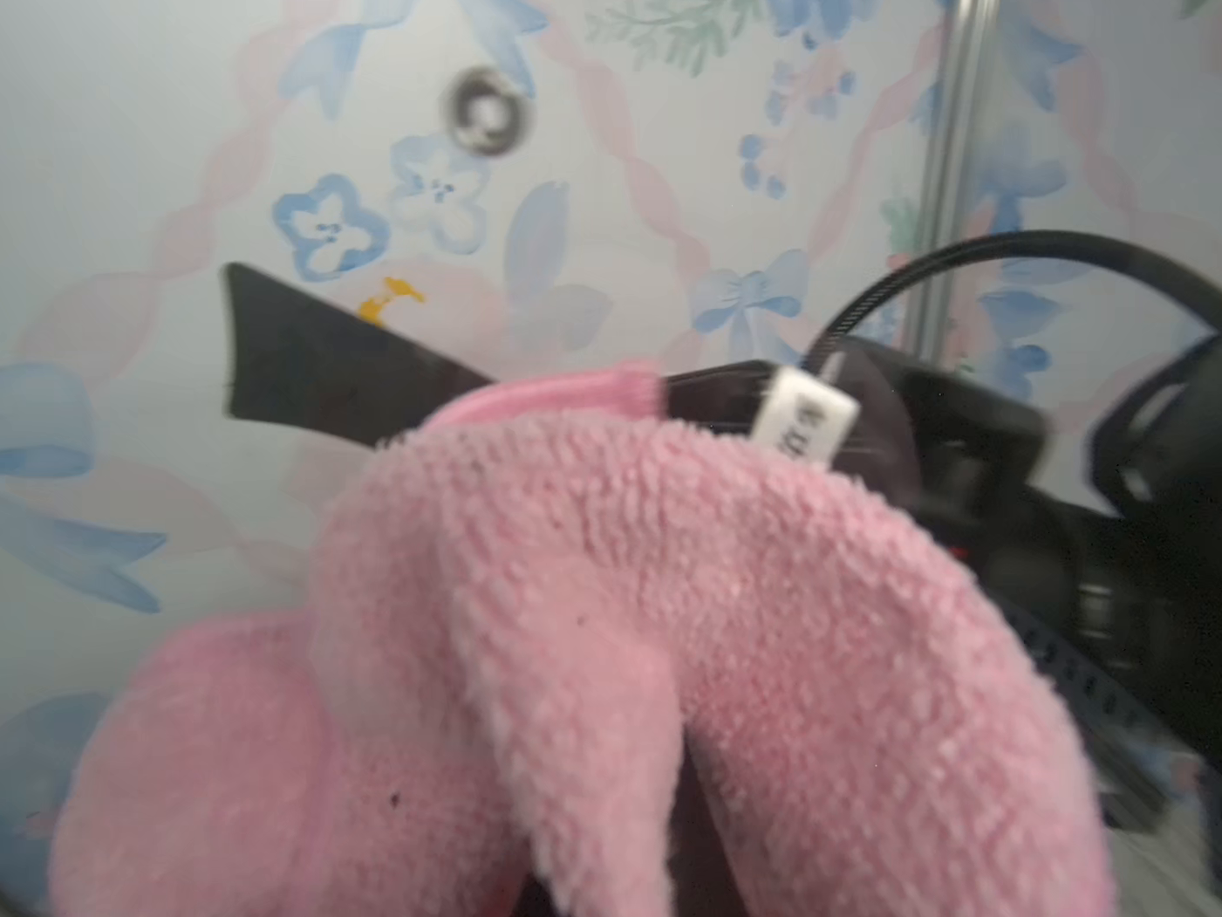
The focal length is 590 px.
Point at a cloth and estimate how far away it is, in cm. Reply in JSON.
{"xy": [619, 646], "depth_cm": 6.7}
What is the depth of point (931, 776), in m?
0.060
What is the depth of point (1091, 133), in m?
0.531
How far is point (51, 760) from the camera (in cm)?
36.0
